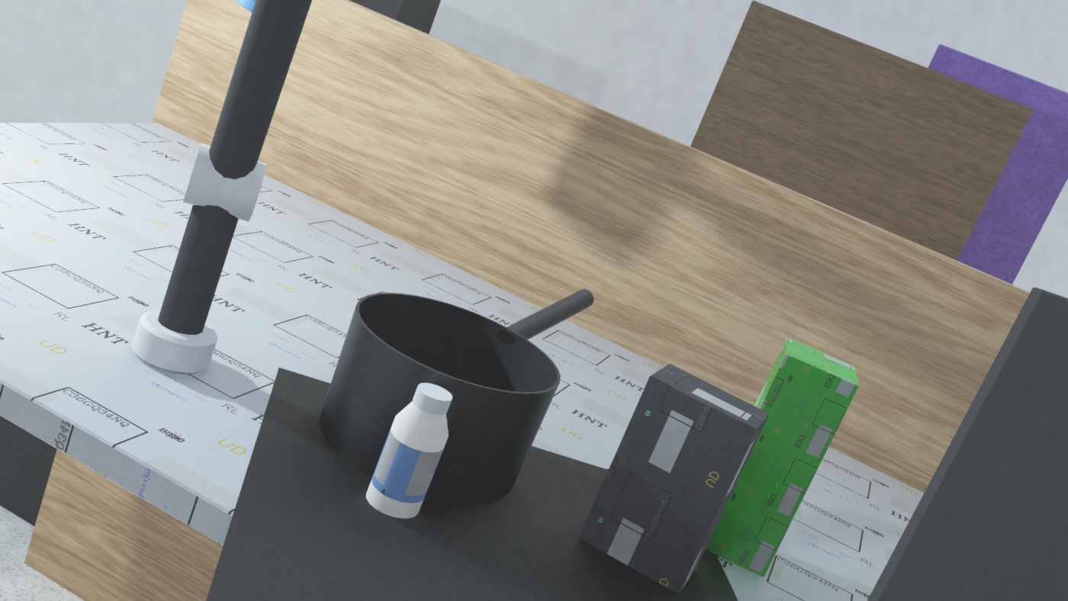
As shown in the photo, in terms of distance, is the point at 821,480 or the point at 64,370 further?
the point at 821,480

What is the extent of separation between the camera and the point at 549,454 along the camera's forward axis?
1182 mm

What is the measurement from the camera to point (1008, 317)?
1476 millimetres

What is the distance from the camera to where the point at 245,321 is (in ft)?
3.971

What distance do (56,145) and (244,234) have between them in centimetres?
30.1

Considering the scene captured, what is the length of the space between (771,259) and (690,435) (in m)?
0.643

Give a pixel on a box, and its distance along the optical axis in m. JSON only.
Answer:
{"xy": [783, 453], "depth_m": 1.068}

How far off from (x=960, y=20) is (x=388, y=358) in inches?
150.65

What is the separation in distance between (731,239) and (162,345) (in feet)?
2.739

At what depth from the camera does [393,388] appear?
966 mm

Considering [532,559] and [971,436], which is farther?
[532,559]

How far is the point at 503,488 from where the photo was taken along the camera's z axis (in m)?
1.034

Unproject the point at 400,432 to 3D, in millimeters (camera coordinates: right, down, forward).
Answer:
(-108, 107, 922)

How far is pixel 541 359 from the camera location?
1.105m

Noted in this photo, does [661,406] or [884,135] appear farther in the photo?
[884,135]

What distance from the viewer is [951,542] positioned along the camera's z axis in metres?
0.729

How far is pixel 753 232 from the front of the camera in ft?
5.140

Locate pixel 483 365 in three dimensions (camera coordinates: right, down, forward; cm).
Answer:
(-5.1, 6.6, 114.8)
